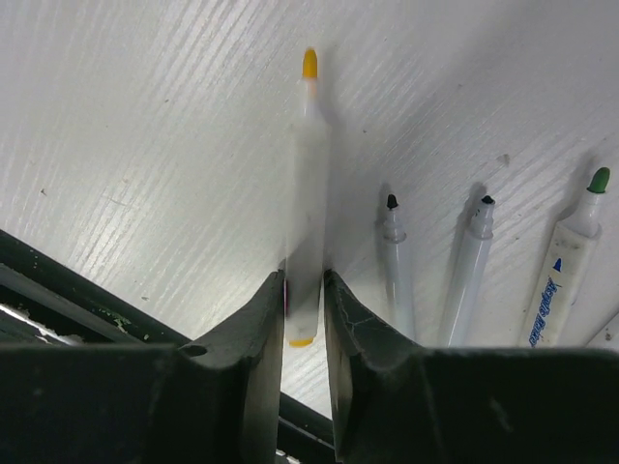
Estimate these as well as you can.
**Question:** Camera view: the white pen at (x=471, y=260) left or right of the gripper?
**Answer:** right

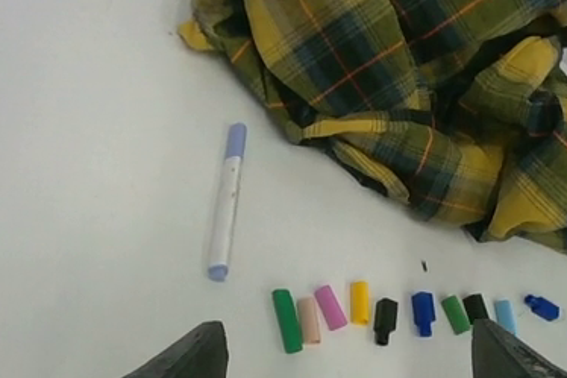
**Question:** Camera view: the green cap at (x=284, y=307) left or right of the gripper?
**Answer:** left

